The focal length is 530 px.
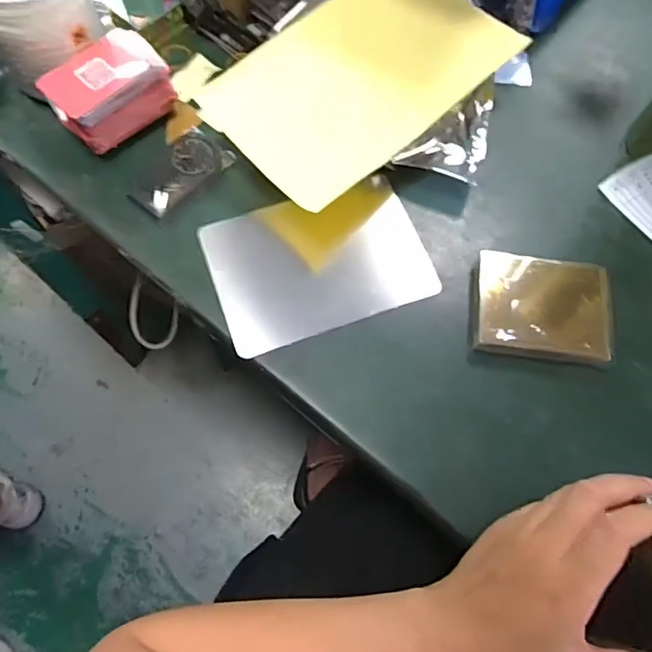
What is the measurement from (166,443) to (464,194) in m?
0.875

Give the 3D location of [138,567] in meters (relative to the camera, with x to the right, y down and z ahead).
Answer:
(-0.374, 0.481, 1.050)

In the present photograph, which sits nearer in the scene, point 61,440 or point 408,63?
point 408,63

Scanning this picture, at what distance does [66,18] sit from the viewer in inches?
17.33

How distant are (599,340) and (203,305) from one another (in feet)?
1.042

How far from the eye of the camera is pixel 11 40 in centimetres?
43.3

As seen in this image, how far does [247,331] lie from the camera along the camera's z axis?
0.428m

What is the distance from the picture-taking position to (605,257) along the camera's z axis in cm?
46.0

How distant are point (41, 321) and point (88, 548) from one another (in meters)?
0.516

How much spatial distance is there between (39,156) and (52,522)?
83.9 cm

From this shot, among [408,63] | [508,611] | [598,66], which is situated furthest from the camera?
[598,66]

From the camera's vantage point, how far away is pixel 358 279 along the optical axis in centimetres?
45.2

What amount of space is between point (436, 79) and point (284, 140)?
0.151 m

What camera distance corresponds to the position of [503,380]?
1.377 feet

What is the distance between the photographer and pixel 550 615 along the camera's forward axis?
27.3 cm

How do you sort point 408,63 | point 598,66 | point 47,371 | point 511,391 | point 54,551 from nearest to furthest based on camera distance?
point 511,391 < point 408,63 < point 598,66 < point 54,551 < point 47,371

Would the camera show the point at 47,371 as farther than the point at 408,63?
Yes

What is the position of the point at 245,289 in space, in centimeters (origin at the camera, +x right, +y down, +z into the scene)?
(-6.7, -3.1, 44.4)

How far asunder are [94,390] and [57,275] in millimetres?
362

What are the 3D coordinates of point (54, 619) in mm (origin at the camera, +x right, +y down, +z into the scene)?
(-514, 556, 999)

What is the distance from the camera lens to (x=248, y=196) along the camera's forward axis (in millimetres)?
474

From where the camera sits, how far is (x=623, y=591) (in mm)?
315

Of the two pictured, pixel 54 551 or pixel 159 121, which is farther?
pixel 54 551
